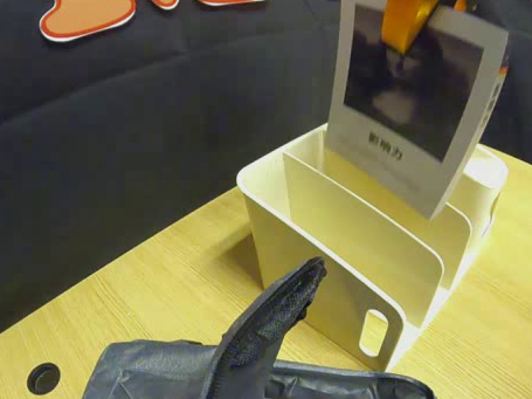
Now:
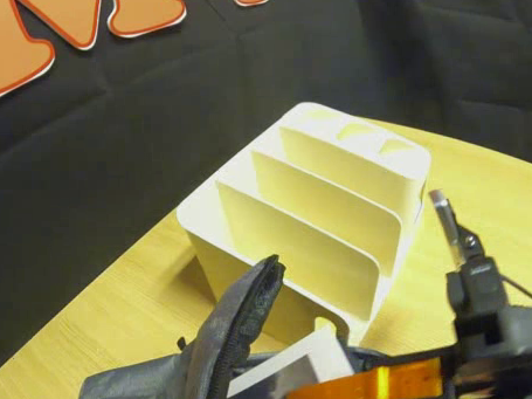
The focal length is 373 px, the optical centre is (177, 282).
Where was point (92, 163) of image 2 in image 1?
[160, 121]
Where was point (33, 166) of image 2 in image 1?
[98, 114]
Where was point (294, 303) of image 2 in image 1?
[346, 292]
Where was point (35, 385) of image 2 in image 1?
[56, 341]
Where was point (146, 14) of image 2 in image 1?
out of view
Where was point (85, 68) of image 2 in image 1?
[165, 27]
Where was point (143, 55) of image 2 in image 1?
[224, 25]
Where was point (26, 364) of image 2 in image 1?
[51, 317]
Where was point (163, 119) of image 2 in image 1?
[238, 90]
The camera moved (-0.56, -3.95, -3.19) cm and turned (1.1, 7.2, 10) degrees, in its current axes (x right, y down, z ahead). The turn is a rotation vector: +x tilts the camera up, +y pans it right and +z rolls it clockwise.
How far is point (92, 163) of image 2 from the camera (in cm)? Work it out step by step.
In image 1: (160, 121)
Lens distortion: too large to triangulate
Depth ≈ 53.3 cm
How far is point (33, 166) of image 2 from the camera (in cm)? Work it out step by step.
In image 1: (98, 114)
Lens distortion: too large to triangulate
Depth ≈ 46.2 cm
